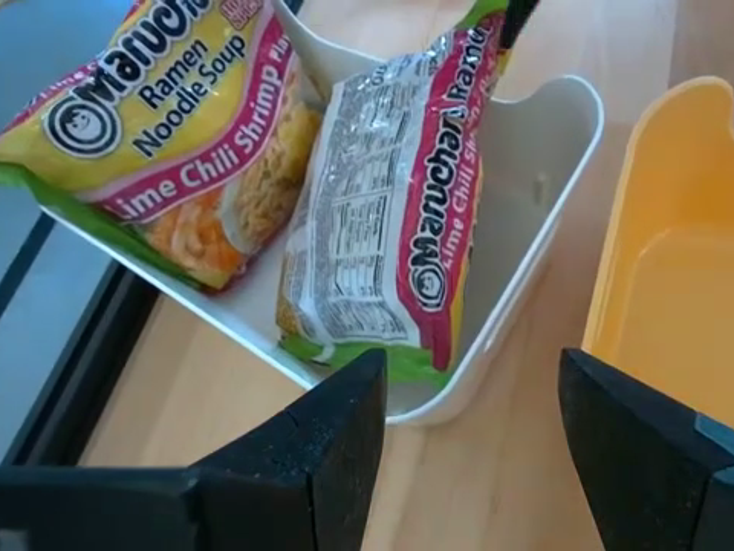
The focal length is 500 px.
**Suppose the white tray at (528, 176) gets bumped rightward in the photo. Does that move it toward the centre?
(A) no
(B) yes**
(A) no

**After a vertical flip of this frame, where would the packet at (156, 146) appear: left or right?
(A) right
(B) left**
(B) left

